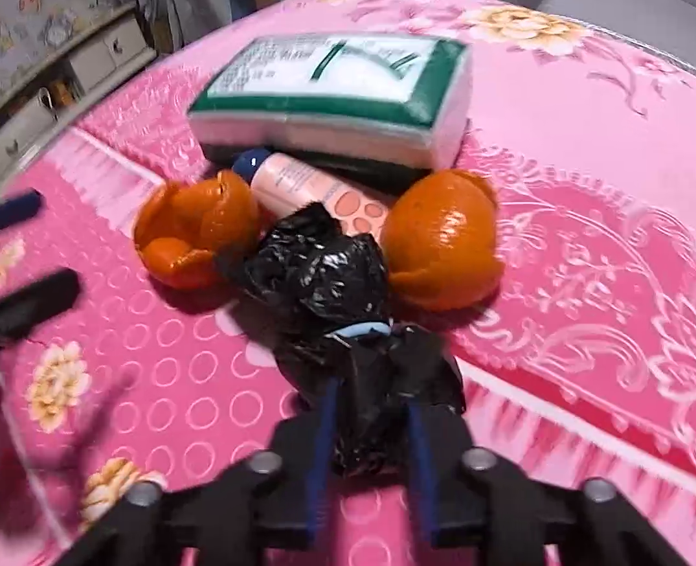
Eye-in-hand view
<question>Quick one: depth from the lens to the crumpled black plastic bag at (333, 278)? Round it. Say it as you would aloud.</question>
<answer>Fifteen centimetres</answer>
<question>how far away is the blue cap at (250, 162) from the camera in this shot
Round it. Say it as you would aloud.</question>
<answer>Twenty-one centimetres</answer>
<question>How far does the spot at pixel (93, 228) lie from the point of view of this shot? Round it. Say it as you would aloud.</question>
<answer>Twenty-four centimetres</answer>
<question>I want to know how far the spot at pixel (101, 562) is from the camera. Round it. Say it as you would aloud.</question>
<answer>Five centimetres</answer>
